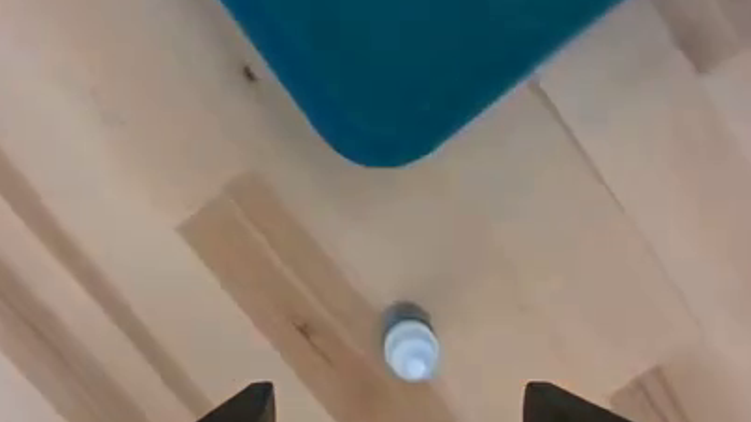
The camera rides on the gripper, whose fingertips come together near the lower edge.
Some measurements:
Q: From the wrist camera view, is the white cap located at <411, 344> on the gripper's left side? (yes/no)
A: no
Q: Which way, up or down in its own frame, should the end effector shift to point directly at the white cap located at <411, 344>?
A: down
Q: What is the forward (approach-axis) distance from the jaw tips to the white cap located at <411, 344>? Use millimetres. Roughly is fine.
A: 80 mm
